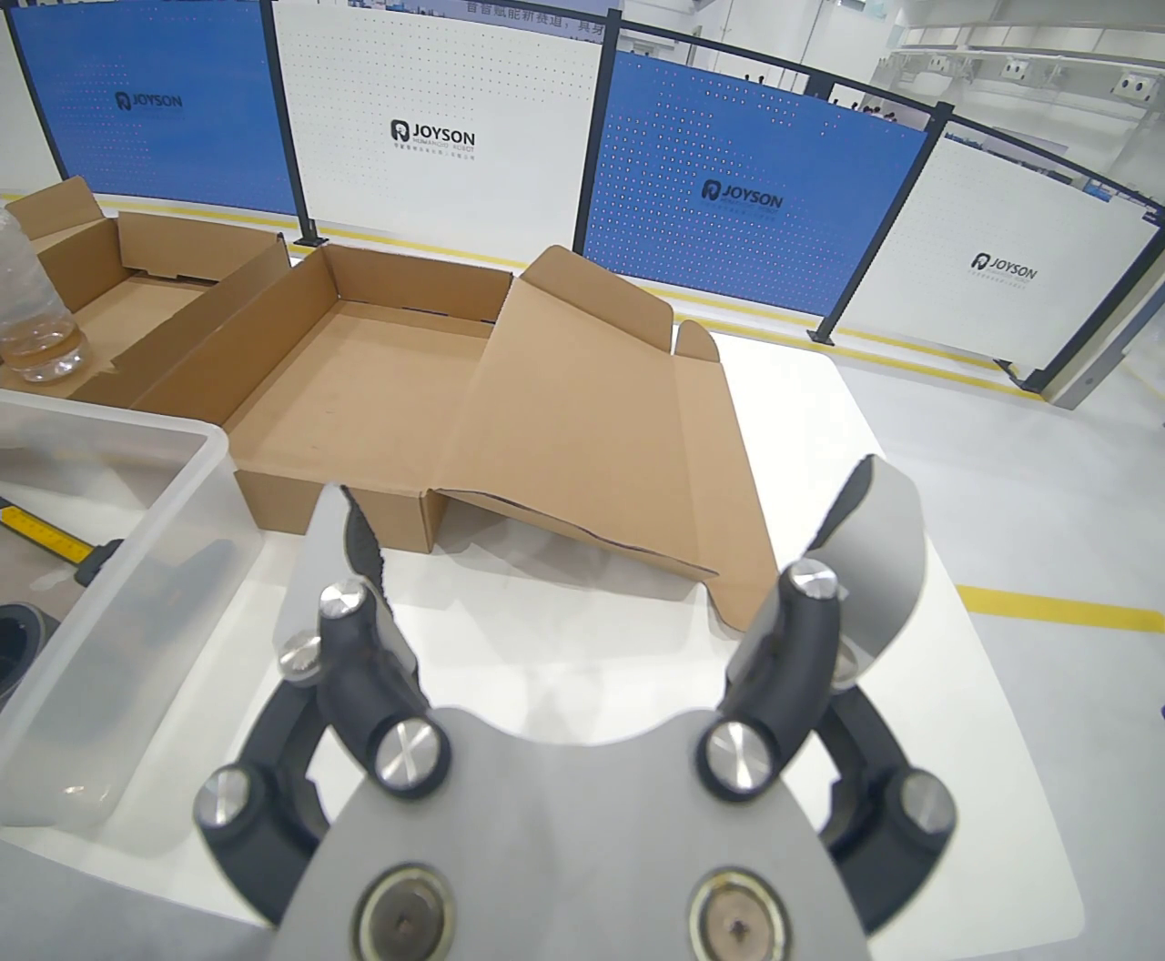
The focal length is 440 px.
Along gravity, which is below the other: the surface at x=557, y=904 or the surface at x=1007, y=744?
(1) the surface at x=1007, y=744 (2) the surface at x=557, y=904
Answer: 1
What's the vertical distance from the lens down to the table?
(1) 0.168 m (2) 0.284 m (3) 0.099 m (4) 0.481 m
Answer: 2
